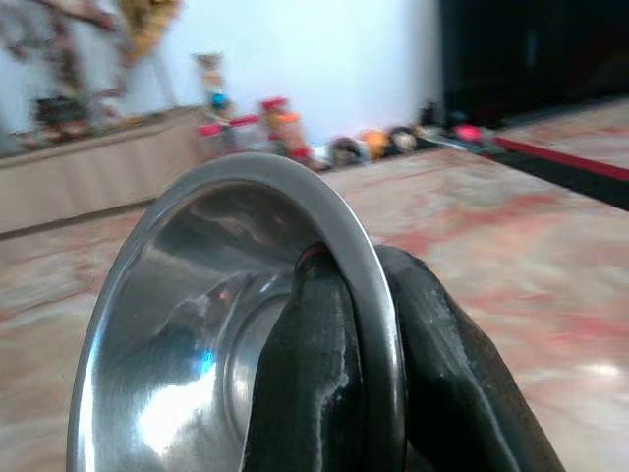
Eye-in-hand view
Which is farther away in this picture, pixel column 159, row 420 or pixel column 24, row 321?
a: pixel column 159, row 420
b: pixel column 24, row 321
b: pixel column 24, row 321
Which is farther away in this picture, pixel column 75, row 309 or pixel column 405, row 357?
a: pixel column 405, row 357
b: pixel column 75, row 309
b: pixel column 75, row 309
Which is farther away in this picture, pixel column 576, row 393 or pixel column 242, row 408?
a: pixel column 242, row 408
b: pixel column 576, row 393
b: pixel column 576, row 393
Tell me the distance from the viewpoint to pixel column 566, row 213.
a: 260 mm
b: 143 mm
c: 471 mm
c: 471 mm
